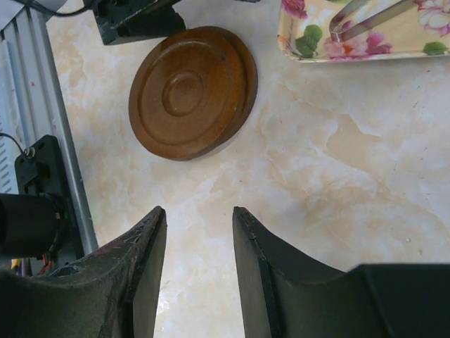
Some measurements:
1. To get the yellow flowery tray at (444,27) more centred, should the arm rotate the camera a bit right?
yes
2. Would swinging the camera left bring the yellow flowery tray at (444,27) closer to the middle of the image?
no
